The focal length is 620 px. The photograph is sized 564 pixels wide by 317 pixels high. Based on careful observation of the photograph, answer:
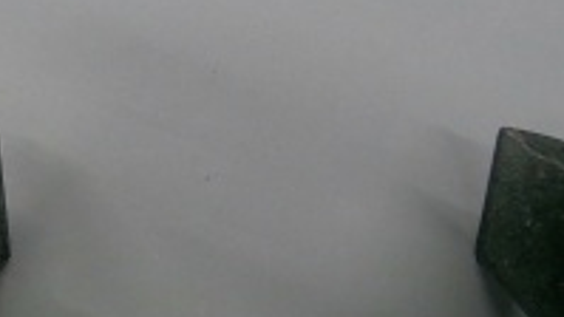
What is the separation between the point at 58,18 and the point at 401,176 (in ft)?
0.23

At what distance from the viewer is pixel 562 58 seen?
128 millimetres

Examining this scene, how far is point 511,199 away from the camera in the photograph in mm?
89

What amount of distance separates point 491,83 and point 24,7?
3.62 inches

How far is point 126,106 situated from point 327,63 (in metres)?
0.04

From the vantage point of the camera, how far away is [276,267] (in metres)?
0.10

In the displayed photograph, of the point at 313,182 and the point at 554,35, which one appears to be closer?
the point at 313,182

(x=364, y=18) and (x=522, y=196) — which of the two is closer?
(x=522, y=196)

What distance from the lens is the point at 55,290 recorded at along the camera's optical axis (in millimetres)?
94

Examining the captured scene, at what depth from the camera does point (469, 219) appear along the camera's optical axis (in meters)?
0.11

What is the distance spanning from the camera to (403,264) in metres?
0.10

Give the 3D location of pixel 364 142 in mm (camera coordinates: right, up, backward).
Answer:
(14, 3, -114)

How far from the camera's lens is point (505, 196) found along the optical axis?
0.09m

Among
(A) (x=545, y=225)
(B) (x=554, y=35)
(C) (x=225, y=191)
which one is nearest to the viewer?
(A) (x=545, y=225)

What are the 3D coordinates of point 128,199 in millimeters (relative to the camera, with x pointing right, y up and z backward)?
(-26, -7, -102)

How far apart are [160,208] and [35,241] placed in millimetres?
21

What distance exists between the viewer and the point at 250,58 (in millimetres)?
118

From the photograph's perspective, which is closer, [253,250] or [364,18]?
[253,250]

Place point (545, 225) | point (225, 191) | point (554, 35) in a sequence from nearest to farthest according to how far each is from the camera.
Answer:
point (545, 225) < point (225, 191) < point (554, 35)

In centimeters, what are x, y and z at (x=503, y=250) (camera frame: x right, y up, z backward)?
(3.0, -1.3, -9.1)

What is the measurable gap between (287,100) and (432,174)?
2.9cm

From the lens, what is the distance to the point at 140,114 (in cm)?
11.0
